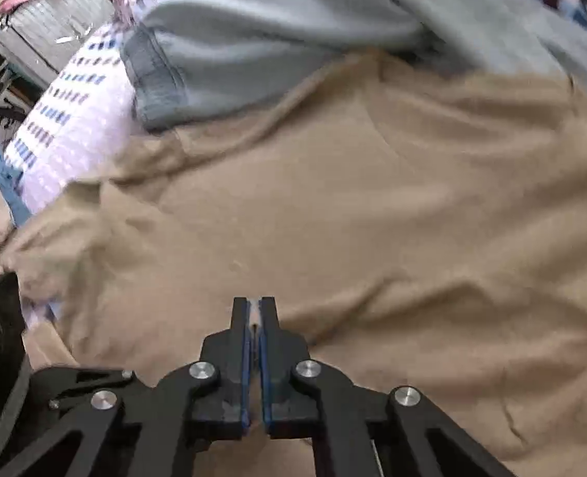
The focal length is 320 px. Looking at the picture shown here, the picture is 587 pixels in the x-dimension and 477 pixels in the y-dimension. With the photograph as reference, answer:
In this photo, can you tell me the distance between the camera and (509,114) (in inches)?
6.69

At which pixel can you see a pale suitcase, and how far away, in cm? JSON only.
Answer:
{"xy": [46, 15], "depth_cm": 63.4}

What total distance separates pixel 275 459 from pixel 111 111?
44.6 centimetres

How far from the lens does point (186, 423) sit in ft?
0.20

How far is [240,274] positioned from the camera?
0.679ft

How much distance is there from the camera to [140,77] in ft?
0.85

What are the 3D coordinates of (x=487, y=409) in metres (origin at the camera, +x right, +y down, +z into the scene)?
(0.108, 0.092, 0.130)

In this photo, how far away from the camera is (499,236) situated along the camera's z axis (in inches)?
6.31

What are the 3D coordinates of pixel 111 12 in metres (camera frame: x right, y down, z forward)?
(-0.676, -0.875, 0.848)

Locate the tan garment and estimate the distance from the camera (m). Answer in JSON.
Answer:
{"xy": [362, 202], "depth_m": 0.200}

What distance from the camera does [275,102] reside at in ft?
0.85

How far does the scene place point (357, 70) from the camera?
228 millimetres

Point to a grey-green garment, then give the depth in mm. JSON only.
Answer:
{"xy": [259, 31], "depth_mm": 236}

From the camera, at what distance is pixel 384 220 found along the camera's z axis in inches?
7.50

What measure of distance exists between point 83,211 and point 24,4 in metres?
1.02

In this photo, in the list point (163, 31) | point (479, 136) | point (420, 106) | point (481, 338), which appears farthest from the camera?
point (163, 31)

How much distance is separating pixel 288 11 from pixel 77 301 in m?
0.31

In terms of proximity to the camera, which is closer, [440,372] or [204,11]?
[440,372]

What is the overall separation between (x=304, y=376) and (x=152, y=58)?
1.014 ft

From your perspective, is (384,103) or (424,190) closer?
(424,190)
